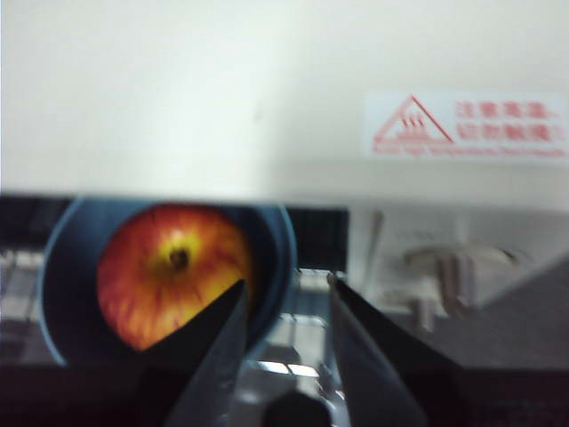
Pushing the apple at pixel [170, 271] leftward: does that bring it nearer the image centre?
No.
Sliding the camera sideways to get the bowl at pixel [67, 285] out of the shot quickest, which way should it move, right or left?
Right.
